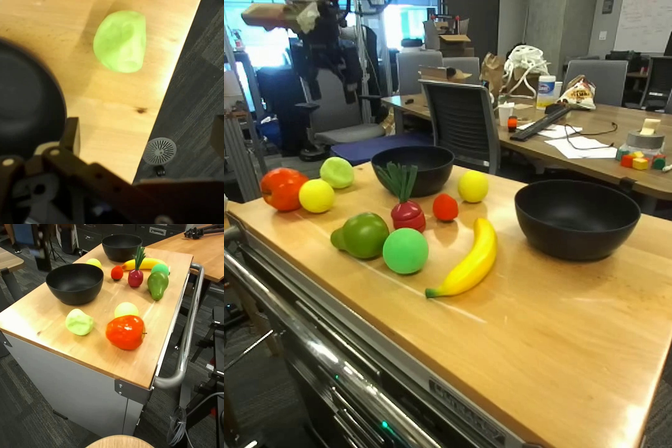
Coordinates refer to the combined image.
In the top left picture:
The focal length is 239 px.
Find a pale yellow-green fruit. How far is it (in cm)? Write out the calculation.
Location: (120, 42)
Opposite edges: (93, 39), (146, 43)
Size in pixels = √((146 - 93)² + (43 - 39)²) = 53 px
Real size ≈ 5.8 cm
Depth = focal length × real size / size in pixels = 239 × 5.8 / 53 = 26.2 cm
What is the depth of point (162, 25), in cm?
28.8
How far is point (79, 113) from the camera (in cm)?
34.3
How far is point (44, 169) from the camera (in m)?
0.106
